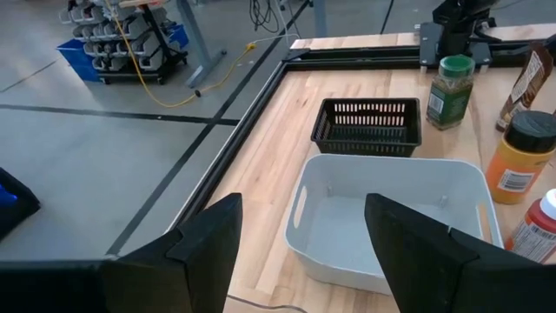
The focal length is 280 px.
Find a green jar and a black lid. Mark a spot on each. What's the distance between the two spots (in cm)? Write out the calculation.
Green jar: pixel (453, 82), depth ≈ 40.6 cm
Black lid: pixel (530, 136), depth ≈ 28.1 cm
Difference across the image ≈ 8.9 cm
Depth difference = 40.6 − 28.1 = 12.5 cm
Distance = √(difference across the image² + depth difference²) = √(8.9² + 12.5²) = 15.3 cm
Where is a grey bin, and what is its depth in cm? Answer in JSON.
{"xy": [439, 186], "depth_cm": 34.1}
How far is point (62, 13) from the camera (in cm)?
257.3
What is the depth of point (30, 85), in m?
3.444
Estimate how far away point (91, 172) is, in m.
2.015
